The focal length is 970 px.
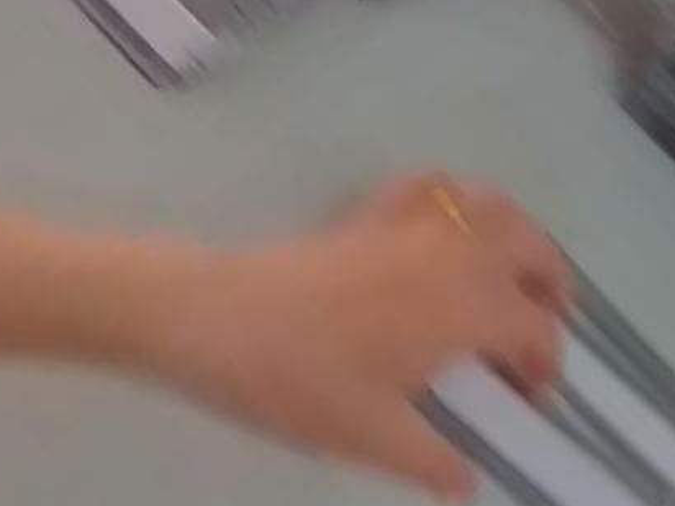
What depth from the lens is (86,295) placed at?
0.302 m

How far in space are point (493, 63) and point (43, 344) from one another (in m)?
0.251

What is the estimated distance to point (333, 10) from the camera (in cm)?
44.3

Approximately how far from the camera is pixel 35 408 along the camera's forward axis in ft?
1.155

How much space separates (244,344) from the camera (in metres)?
0.321

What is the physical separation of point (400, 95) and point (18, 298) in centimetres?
22.6

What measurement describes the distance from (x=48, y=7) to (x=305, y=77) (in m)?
0.281

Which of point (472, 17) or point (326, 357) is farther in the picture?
point (472, 17)

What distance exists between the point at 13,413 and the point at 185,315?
9.0 centimetres

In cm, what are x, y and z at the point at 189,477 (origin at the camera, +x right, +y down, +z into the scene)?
(-5.5, 8.3, 35.0)

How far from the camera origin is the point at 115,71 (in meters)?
0.693

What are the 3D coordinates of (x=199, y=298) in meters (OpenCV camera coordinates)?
(-0.046, 0.015, 0.316)

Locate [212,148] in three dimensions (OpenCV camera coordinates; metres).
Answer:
(-0.059, -0.049, 0.454)

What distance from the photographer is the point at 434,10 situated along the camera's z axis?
1.476 feet

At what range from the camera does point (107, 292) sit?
12.00 inches

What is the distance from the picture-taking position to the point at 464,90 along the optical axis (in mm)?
459

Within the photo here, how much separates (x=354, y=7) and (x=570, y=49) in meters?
0.098

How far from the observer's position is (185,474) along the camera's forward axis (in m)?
0.351

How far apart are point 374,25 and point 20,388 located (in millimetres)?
225
